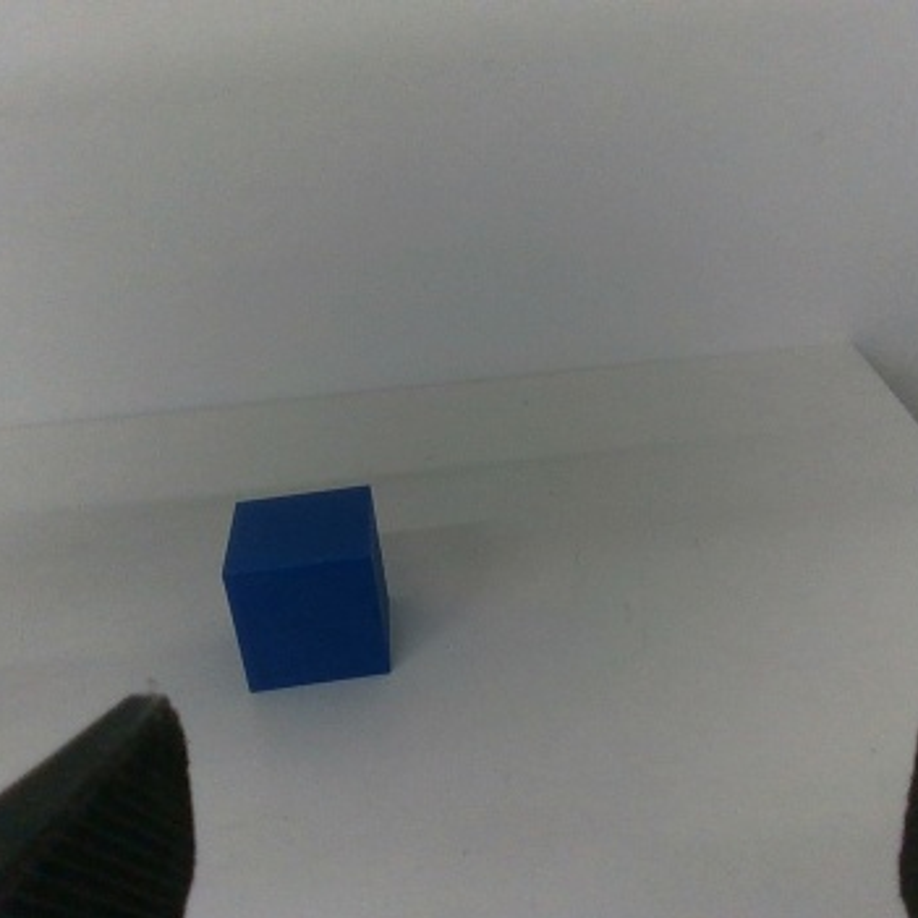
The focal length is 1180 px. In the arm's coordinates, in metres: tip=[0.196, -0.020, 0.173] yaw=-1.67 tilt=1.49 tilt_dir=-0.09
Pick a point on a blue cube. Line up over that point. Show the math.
Blue cube: at (307, 589)
Spot straight below the gripper: below the image
Error right in the image: about -0.079 m
Error up in the image: about 0.247 m
Image right, in the arm's axes = (cos(yaw), sin(yaw)) = (cos(-1.67), sin(-1.67)) = (-0.099, -0.995)
Image up, in the arm's axes = (-sin(yaw), cos(yaw)) = (0.995, -0.099)
Move = error right * image right + error up * image up = -0.079 * (-0.099, -0.995) + 0.247 * (0.995, -0.099) = (0.254, 0.054) m
Target = tip + move = (0.196, -0.020) + (0.254, 0.054) = (0.450, 0.034) m
Length of the move = sqrt(0.254^2 + 0.054^2) = 0.260 m
Lined up to begin with (within 0.02 m)? 0.260 >= 0.02, so no
